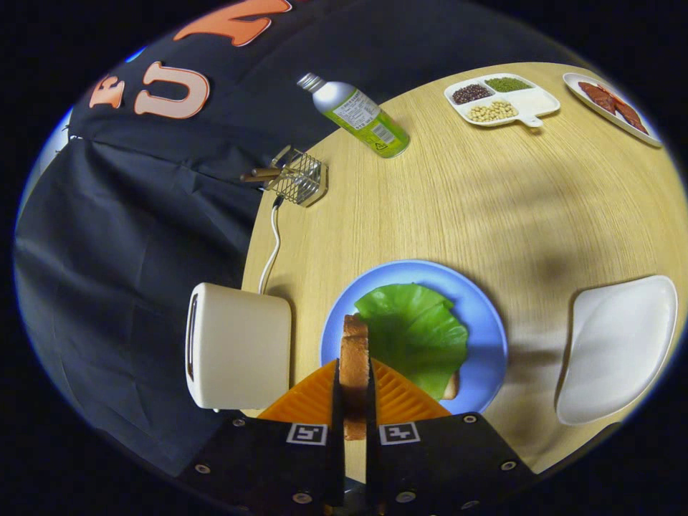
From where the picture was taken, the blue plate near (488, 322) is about 16cm away.
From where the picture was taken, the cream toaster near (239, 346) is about 28cm away.
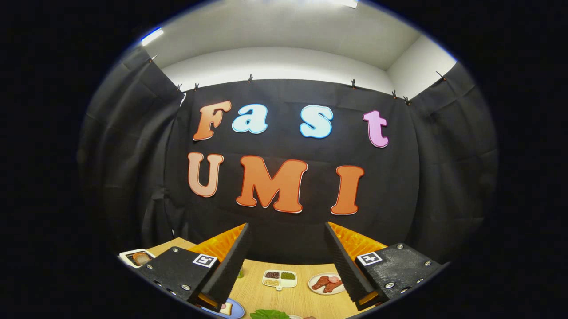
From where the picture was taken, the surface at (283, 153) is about 77cm away.
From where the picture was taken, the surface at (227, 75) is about 108cm away.
